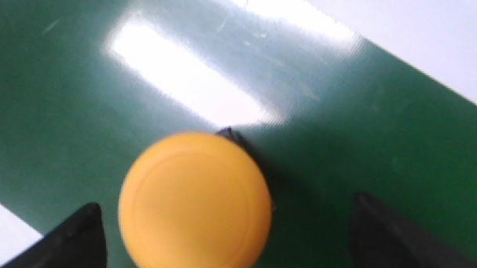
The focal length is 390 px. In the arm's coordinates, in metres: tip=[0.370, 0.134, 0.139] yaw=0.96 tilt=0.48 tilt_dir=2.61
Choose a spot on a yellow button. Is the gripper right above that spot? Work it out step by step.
Yellow button: pixel (196, 211)
Going straight down, the gripper lands at: (233, 229)
Gap right in the image ~ -0.009 m
Gap up in the image ~ 0.007 m
Image right, in the arm's axes = (cos(yaw), sin(yaw)) = (cos(0.96), sin(0.96)) = (0.574, 0.819)
Image up, in the arm's axes = (-sin(yaw), cos(yaw)) = (-0.819, 0.574)
Move = gap right * image right + gap up * image up = -0.009 * (0.574, 0.819) + 0.007 * (-0.819, 0.574) = (-0.011, -0.003) m
Goal = tip + move = (0.370, 0.134) + (-0.011, -0.003) = (0.359, 0.131) m
Length of the move = sqrt((-0.011)**2 + (-0.003)**2) = 0.011 m
Lined up (within 0.02 m)? 0.011 < 0.02, so yes
